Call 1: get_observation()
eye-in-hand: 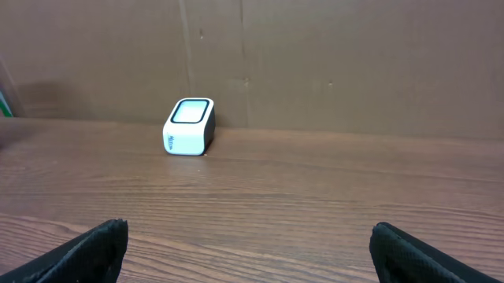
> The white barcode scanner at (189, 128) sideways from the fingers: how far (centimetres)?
12.3 cm left
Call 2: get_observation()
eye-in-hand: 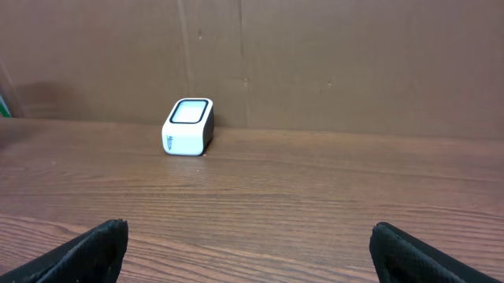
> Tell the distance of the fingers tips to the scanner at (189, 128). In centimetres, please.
~43.7 cm
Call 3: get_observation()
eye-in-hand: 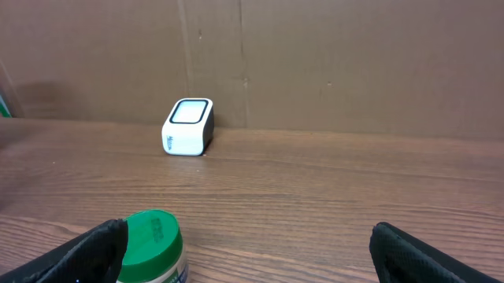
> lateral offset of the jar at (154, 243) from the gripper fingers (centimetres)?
8.5 cm left
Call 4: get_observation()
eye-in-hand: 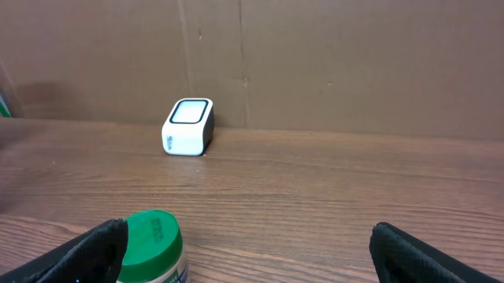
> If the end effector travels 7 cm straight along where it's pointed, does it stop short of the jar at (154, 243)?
Yes
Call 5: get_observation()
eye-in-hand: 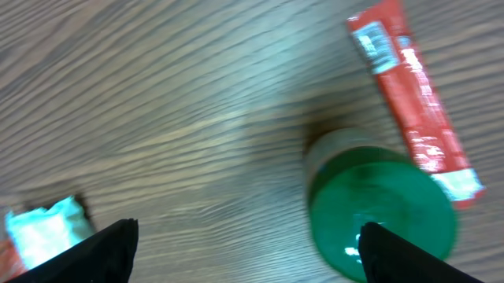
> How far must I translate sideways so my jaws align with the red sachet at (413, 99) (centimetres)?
10.8 cm right
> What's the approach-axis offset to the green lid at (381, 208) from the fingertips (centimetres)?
~1.2 cm
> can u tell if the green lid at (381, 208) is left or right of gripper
Right
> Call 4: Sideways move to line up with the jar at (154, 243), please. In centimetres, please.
8.5 cm left
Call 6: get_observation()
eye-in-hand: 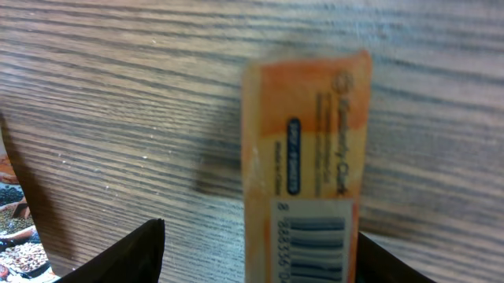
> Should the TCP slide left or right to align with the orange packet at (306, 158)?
Right
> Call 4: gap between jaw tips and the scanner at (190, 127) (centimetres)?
~44.0 cm
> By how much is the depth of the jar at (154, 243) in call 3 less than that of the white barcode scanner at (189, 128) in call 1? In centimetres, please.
28.8 cm
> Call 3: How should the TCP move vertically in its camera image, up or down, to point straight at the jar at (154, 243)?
Down
